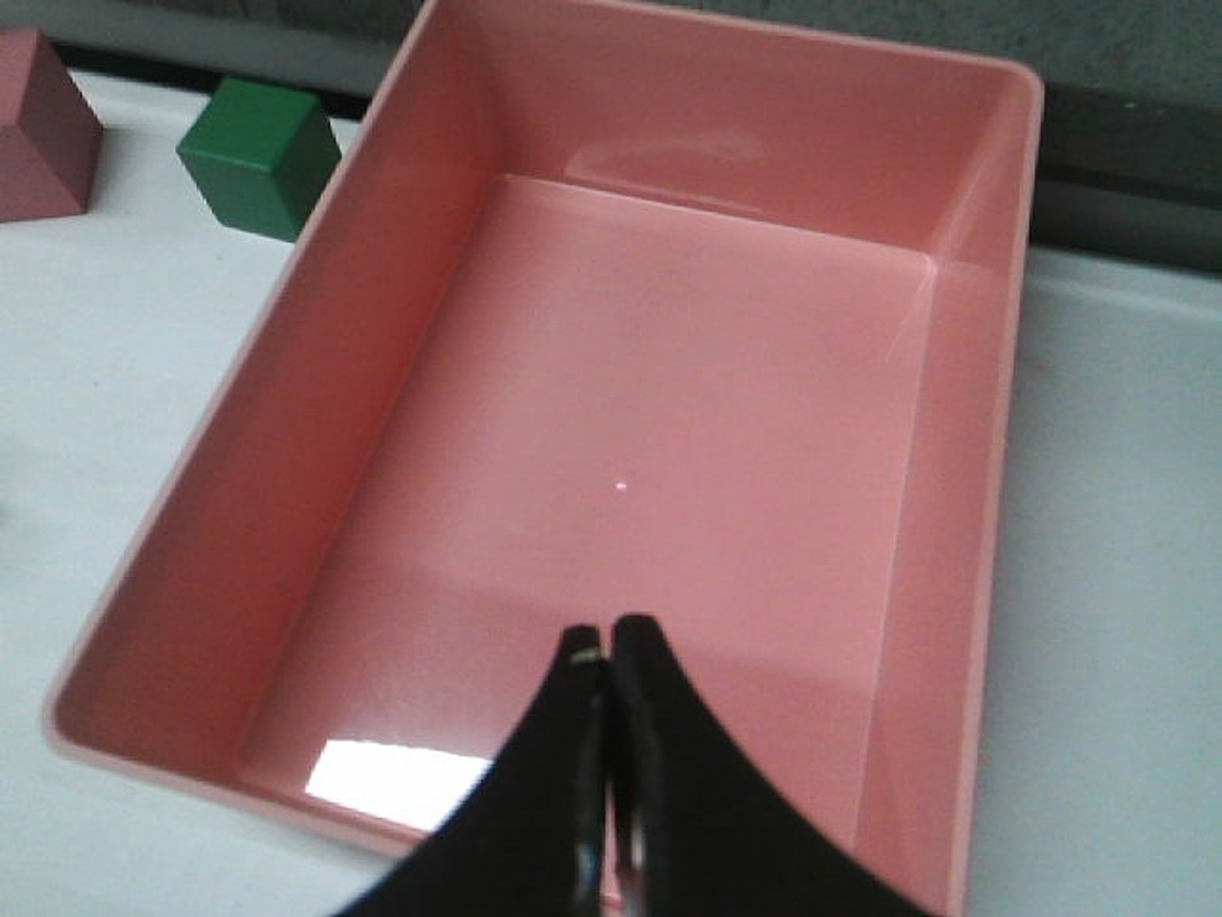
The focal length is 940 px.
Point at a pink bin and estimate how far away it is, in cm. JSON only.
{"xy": [638, 323], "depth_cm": 42.6}
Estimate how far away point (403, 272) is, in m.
0.391
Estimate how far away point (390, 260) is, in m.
0.377
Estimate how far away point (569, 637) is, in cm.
10.8
